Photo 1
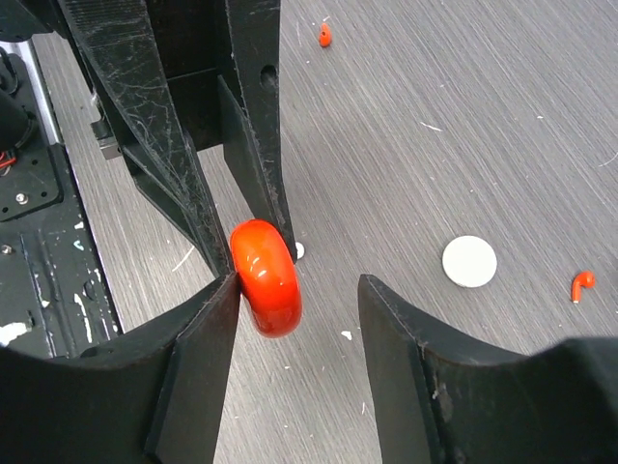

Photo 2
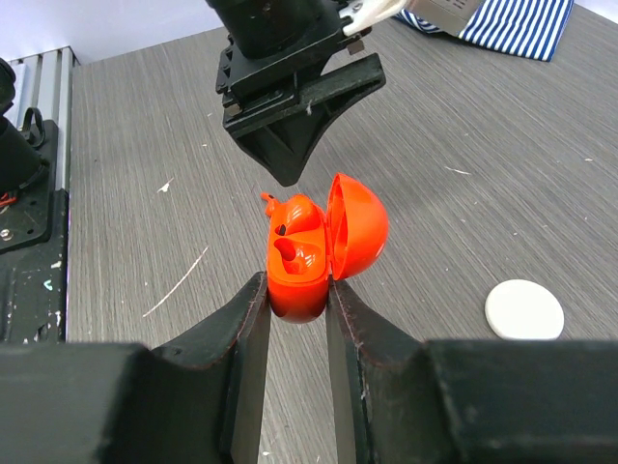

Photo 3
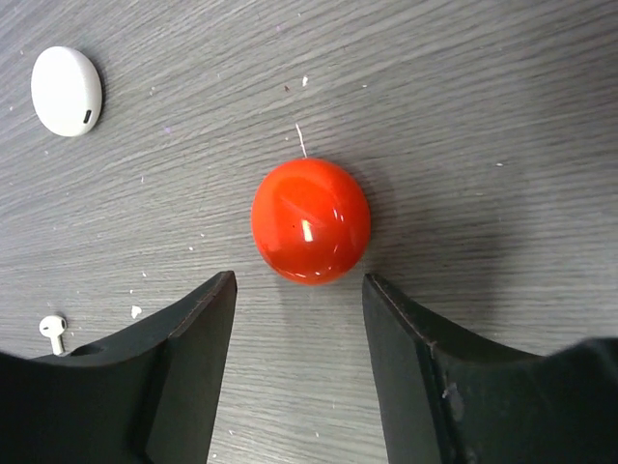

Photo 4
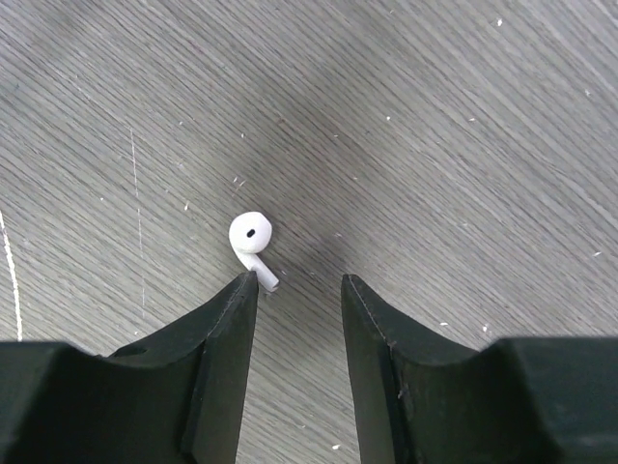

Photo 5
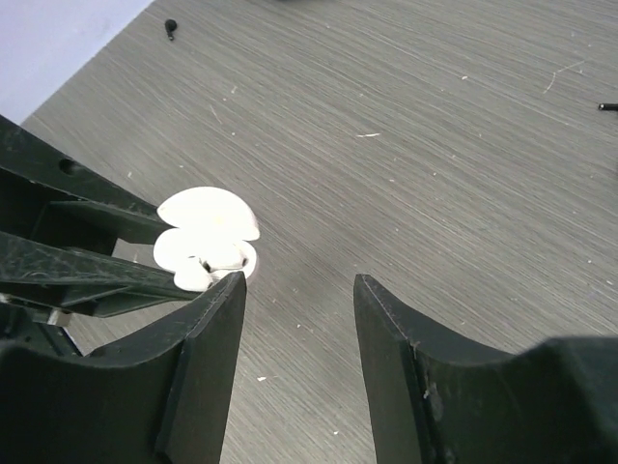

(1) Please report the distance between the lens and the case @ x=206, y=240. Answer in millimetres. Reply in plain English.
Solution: In camera coordinates, the case @ x=206, y=240 has a depth of 174 mm.
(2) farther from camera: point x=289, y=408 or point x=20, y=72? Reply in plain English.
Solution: In this photo, of point x=289, y=408 and point x=20, y=72, the more distant one is point x=20, y=72.
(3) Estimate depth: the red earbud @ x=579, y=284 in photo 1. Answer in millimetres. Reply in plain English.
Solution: Seen from the camera, the red earbud @ x=579, y=284 in photo 1 lies at a depth of 359 mm.
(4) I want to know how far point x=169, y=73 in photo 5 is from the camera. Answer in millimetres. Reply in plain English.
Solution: The estimated depth of point x=169, y=73 in photo 5 from the camera is 510 mm.
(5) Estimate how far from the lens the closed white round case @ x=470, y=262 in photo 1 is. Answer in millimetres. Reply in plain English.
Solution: As far as I can tell, the closed white round case @ x=470, y=262 in photo 1 is 355 mm from the camera.
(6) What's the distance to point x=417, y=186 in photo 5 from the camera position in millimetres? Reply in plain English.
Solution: The photo places point x=417, y=186 in photo 5 at a depth of 378 mm.
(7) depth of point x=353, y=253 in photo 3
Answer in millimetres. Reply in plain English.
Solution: Point x=353, y=253 in photo 3 appears at a camera distance of 134 mm.
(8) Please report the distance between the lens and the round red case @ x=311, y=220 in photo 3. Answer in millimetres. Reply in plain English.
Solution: From the lens, the round red case @ x=311, y=220 in photo 3 is about 131 mm away.
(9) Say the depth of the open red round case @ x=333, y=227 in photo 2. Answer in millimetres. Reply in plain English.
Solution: In camera coordinates, the open red round case @ x=333, y=227 in photo 2 has a depth of 133 mm.
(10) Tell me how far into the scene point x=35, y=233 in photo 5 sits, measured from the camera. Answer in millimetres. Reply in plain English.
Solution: From the lens, point x=35, y=233 in photo 5 is about 182 mm away.
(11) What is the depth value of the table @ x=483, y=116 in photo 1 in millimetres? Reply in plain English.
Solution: Seen from the camera, the table @ x=483, y=116 in photo 1 lies at a depth of 416 mm.
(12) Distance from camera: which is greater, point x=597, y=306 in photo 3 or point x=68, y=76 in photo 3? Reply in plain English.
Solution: Of point x=597, y=306 in photo 3 and point x=68, y=76 in photo 3, the one farther from the camera is point x=68, y=76 in photo 3.
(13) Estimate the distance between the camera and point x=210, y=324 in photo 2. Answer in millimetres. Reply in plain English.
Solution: The estimated depth of point x=210, y=324 in photo 2 from the camera is 93 mm.
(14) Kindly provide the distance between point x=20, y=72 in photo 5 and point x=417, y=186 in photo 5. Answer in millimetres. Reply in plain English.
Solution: The real-world distance between point x=20, y=72 in photo 5 and point x=417, y=186 in photo 5 is approximately 581 mm.
